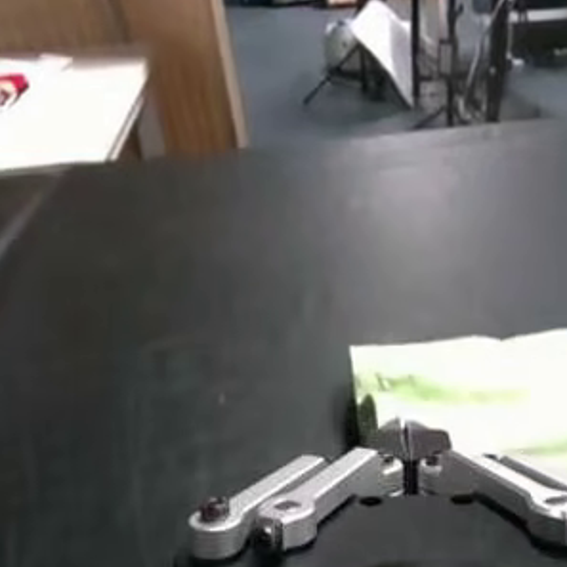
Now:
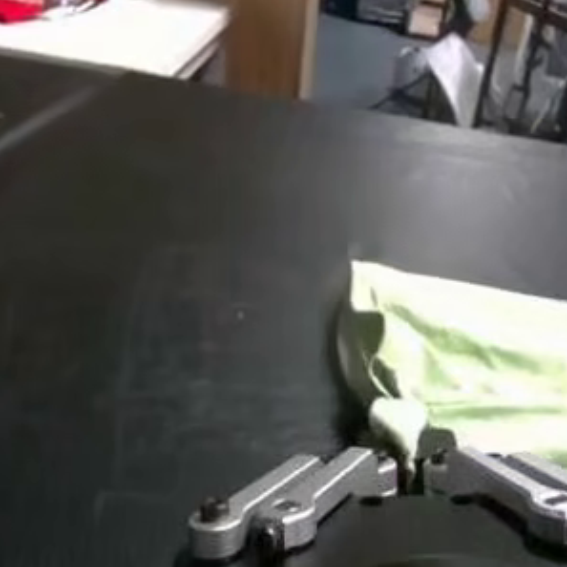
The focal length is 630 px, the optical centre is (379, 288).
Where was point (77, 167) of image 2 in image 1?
[46, 287]
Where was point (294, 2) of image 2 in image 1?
[203, 27]
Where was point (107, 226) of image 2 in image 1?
[89, 341]
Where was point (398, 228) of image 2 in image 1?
[348, 264]
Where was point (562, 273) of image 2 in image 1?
[501, 268]
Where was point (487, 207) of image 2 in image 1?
[424, 217]
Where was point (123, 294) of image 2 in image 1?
[119, 407]
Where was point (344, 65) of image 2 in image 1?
[274, 57]
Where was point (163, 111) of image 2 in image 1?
[109, 202]
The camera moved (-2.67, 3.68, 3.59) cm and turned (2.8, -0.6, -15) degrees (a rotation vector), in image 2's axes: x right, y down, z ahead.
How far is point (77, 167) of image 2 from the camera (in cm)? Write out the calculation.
Same point in image 1: (46, 287)
Lens distortion: small
With the camera's turn undone = (46, 287) rotated by (-2.8, 0.6, 15) degrees = (63, 233)
Disparity in y = 233 - 167 = 66 px
Pixels from centre = 233 - 288 = -55 px
Depth = (focal length · move down - pixels from centre · move ahead) / disparity = (630 · 3.68 - (-55) · 3.59) / 66 = (2318.4 - (-197.45)) / 66 = 2515.85 / 66 = 38.1 cm
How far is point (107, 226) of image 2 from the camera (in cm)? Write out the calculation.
Same point in image 1: (89, 341)
Lens distortion: small
With the camera's turn undone = (89, 341) rotated by (-2.8, 0.6, 15) degrees = (88, 295)
Disparity in y = 295 - 226 = 69 px
Pixels from centre = 295 - 288 = 7 px
Depth = (focal length · move down - pixels from centre · move ahead) / disparity = (630 · 3.68 - 7 · 3.59) / 69 = (2318.4 - 25.13) / 69 = 2293.27 / 69 = 33.2 cm
